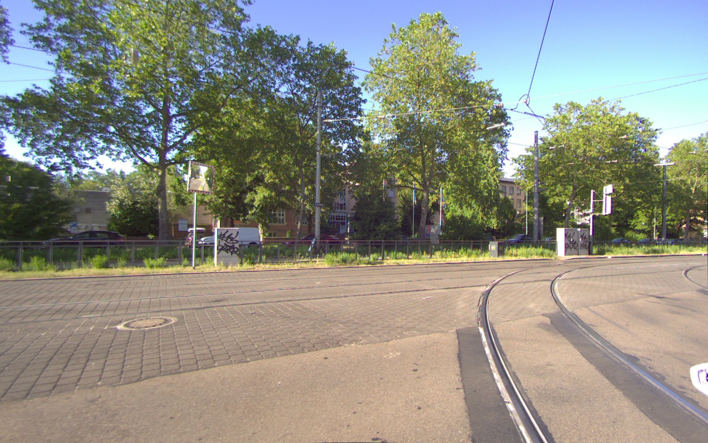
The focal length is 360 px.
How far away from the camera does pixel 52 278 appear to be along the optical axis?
884 centimetres

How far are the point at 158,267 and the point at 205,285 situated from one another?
3795mm

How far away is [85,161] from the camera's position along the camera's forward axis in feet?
61.1

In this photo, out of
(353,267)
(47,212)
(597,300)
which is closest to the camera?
(597,300)

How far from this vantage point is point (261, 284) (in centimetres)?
877

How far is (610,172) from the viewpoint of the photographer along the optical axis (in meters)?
41.9

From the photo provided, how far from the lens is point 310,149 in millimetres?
24827

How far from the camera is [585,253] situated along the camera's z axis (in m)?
21.7

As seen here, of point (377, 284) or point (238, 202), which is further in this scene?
point (238, 202)

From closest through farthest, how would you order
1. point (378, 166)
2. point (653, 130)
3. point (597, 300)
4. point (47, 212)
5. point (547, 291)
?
1. point (597, 300)
2. point (547, 291)
3. point (47, 212)
4. point (378, 166)
5. point (653, 130)

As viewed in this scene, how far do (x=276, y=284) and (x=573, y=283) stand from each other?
760 cm

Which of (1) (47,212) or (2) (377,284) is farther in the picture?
(1) (47,212)

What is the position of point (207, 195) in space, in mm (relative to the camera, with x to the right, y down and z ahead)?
(-14623, -2739, 35519)

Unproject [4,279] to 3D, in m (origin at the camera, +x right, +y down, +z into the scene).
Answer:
(-8.54, 1.28, 8.80)

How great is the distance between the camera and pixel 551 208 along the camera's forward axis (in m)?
77.0

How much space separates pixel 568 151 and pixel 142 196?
4902cm

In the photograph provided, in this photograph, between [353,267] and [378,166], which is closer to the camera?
[353,267]

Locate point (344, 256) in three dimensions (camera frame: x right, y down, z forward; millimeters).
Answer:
(-502, 1298, 15444)

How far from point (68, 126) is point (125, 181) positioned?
20.2 m

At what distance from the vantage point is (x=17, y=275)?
366 inches

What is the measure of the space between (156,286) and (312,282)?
3.45m

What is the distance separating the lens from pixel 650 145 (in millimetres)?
42715

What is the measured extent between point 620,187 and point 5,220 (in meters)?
54.5
